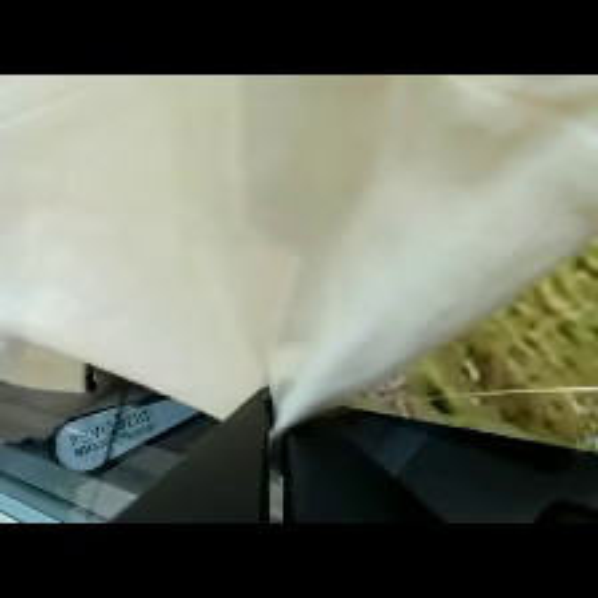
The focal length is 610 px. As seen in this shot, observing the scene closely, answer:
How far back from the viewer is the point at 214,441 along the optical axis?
5.10 inches

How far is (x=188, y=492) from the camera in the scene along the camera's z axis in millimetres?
107

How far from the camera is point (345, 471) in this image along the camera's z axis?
116 mm

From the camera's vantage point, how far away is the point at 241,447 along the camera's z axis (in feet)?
0.412

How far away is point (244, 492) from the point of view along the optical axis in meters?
0.112

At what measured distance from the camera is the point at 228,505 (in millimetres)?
104

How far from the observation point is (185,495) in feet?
0.348
